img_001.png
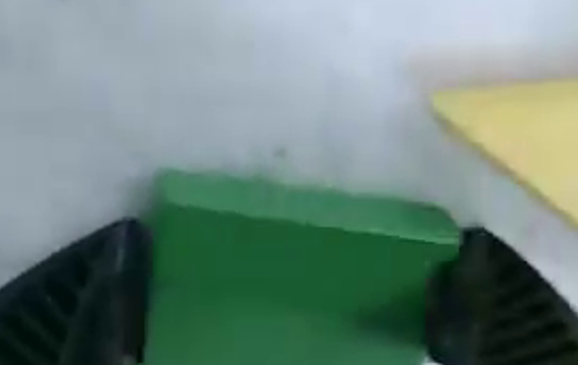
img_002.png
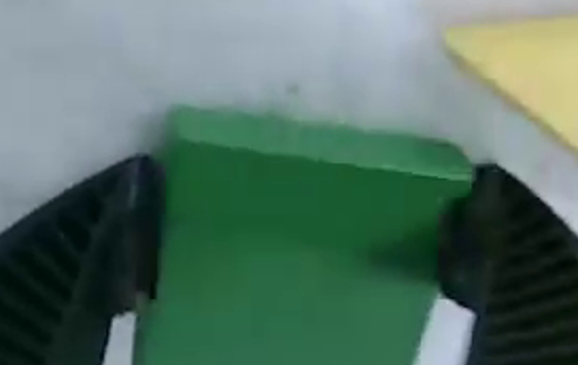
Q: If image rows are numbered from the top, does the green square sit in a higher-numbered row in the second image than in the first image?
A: no
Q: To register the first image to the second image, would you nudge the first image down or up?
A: up
